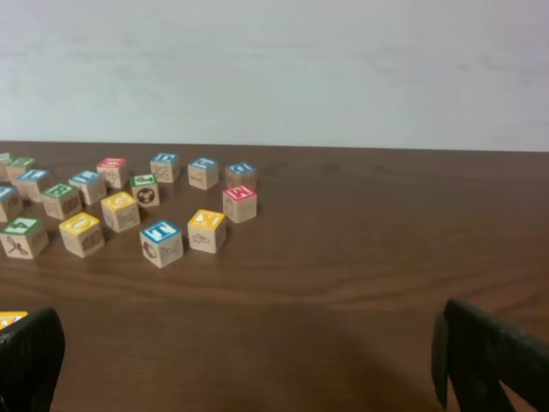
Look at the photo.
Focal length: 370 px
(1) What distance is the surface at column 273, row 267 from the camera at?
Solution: 36.2 centimetres.
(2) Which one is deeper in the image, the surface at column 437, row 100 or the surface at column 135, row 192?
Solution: The surface at column 437, row 100.
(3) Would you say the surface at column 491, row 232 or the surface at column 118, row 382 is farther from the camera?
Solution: The surface at column 491, row 232.
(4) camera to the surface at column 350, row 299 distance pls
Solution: 33.1 centimetres.
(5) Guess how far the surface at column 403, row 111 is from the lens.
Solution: 60.8 centimetres.
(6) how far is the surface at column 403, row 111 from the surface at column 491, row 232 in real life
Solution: 25.6 centimetres.
